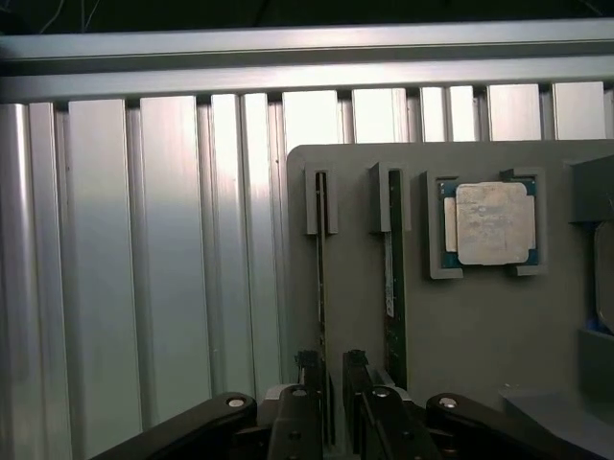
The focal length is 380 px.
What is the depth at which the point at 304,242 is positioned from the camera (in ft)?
0.683

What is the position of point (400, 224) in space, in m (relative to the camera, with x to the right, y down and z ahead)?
(0.045, -0.005, 0.181)

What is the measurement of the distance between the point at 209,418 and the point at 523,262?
0.582 feet

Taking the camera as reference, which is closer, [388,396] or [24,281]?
[388,396]

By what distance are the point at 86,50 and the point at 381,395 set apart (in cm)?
23.1

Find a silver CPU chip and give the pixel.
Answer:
(489, 221)

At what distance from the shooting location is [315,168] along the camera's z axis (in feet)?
0.618

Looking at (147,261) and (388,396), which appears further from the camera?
(147,261)

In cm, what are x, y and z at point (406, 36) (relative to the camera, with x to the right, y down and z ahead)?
(5.8, -11.5, 21.7)

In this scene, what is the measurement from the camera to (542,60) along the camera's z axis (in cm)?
22.2

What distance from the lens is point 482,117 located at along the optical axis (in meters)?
0.220

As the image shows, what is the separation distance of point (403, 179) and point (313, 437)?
13.0cm

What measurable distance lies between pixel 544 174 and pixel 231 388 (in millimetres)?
207

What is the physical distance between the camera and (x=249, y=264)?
21.3cm

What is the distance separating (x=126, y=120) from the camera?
213 millimetres

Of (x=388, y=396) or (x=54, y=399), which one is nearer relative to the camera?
(x=388, y=396)

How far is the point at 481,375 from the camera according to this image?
0.210 meters

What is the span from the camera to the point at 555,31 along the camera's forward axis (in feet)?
0.726
